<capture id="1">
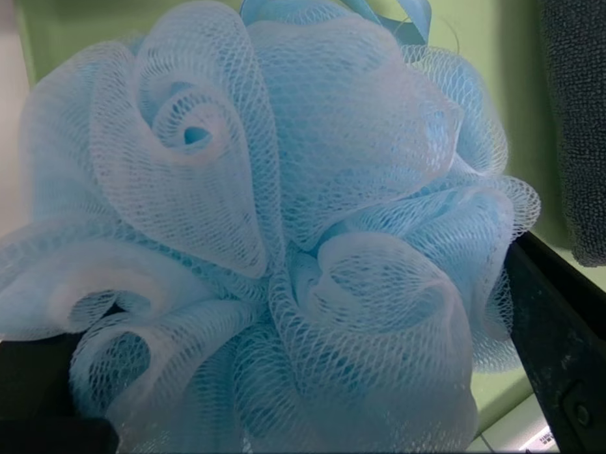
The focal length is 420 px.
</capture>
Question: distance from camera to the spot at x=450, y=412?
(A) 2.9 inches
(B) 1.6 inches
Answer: (A)

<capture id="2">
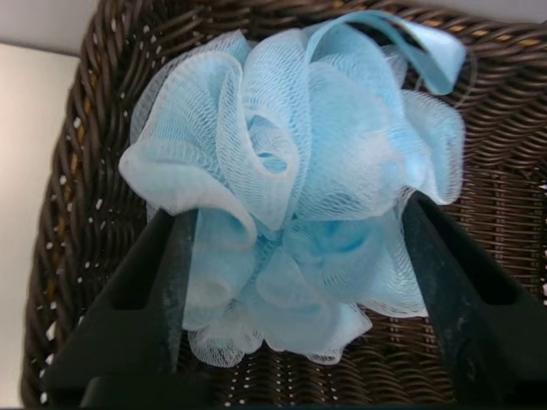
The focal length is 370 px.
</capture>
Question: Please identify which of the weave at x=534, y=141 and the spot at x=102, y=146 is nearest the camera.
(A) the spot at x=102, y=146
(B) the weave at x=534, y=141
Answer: (A)

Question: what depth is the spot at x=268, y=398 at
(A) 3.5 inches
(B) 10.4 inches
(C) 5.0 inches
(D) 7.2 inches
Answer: (D)

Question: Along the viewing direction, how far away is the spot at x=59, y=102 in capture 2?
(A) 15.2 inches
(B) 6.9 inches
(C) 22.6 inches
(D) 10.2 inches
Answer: (D)

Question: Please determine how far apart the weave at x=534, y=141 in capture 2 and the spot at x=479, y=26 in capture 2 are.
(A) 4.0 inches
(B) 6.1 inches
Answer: (A)

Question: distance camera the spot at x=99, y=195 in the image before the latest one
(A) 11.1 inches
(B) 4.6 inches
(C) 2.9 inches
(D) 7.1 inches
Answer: (C)

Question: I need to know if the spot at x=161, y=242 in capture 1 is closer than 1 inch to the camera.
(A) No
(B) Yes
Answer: (A)

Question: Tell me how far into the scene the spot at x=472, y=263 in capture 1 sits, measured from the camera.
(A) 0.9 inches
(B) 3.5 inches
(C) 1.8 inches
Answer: (B)

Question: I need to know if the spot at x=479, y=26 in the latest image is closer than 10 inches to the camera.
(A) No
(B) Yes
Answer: (B)

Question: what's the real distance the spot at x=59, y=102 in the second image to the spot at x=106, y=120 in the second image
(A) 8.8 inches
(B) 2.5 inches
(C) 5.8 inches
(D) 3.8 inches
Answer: (C)

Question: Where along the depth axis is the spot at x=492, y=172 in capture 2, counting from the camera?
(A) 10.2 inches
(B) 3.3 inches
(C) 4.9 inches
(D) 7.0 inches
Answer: (A)

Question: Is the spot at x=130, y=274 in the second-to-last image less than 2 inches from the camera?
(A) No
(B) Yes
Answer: (A)

